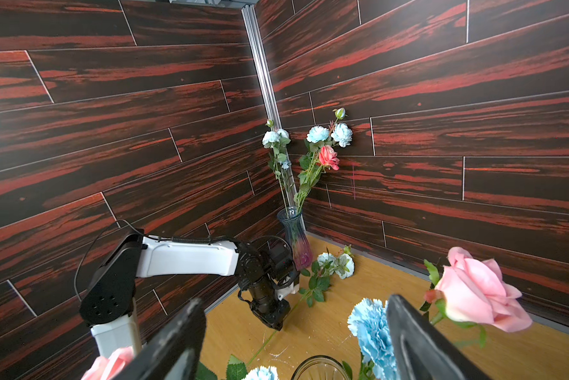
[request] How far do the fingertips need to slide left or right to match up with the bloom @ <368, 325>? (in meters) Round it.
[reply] That's 0.08 m right.
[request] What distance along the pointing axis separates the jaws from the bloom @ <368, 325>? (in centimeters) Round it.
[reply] Still 8 cm.
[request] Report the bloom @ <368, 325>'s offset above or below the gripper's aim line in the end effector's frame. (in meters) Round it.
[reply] Move the gripper 0.13 m down.
